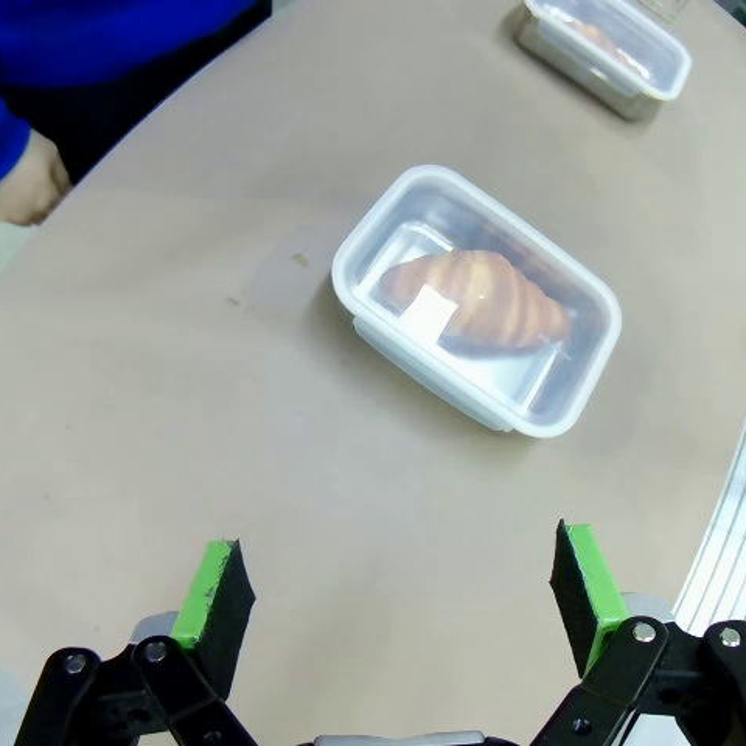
<question>What's the container at 473,302's width?
(1) 13.6 cm
(2) 21.6 cm</question>
<answer>1</answer>
<question>How long do you think the container at 473,302 is?
(1) 32.6 cm
(2) 19.3 cm
(3) 55.0 cm</question>
<answer>2</answer>
<question>Report the depth value at the container at 473,302.
(1) 21.5 cm
(2) 68.6 cm
(3) 122.5 cm
(4) 38.4 cm</question>
<answer>4</answer>
